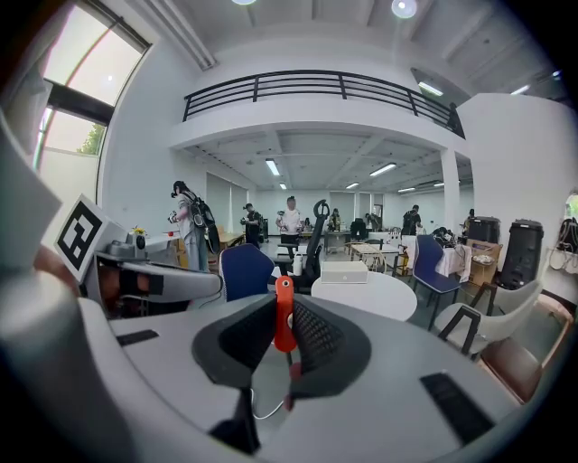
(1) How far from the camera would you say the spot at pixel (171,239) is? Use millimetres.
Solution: 1569 mm, roughly.
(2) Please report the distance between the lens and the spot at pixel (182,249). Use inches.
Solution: It's roughly 82.8 in from the lens.
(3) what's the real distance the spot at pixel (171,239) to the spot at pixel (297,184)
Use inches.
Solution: About 166.7 in, straight-line.
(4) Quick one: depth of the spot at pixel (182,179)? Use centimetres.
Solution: That's 236.7 cm.
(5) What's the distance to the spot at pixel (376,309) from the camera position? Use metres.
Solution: Somewhere near 0.434 m.
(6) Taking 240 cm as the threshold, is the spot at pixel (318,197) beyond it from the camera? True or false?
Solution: True.
